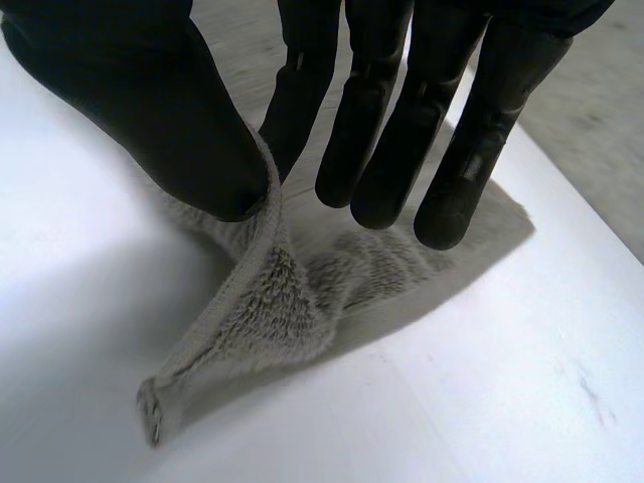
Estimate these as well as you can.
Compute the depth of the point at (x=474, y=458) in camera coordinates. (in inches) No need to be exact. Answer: ~8 inches.
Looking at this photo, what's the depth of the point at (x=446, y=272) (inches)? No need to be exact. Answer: ~11 inches.
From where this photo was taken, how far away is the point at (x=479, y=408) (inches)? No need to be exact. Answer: ~9 inches.
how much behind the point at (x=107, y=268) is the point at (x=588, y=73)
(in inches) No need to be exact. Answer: ~16 inches.
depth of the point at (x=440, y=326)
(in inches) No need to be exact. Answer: ~9 inches.
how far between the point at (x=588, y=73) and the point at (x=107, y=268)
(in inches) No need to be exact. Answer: ~26 inches.
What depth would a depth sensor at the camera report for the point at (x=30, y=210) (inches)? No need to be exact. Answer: ~6 inches.
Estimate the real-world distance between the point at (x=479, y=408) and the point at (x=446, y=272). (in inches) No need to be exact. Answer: ~4 inches.
